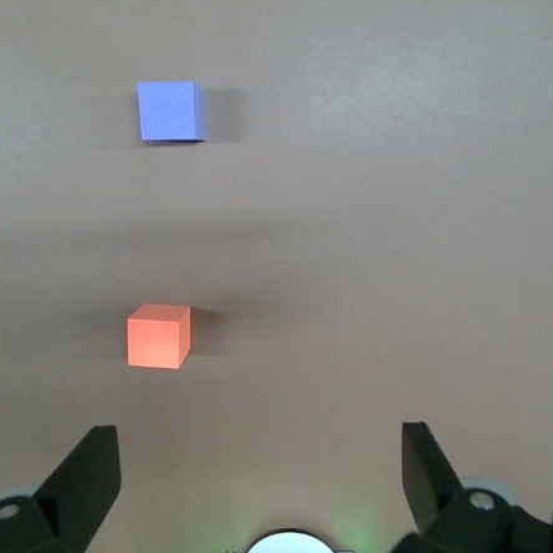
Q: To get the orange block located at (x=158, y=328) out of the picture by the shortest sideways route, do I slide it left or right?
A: left
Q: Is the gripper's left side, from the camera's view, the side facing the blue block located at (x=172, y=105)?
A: yes
